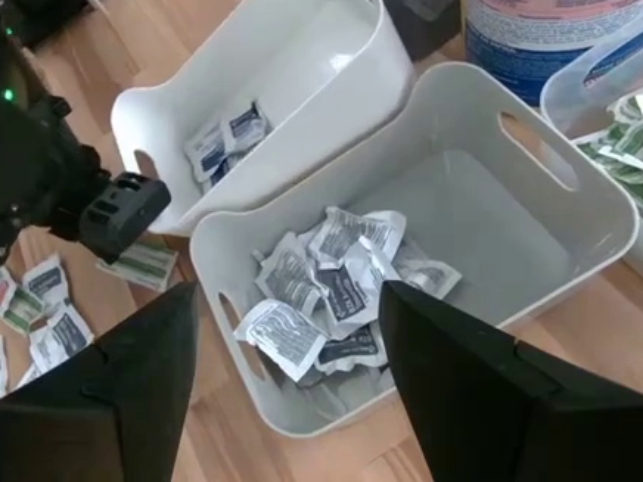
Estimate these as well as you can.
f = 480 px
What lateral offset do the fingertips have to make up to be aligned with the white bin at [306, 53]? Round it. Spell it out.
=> three centimetres to the right
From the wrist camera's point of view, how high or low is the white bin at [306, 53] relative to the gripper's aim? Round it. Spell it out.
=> four centimetres up
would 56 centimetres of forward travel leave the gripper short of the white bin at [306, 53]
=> no
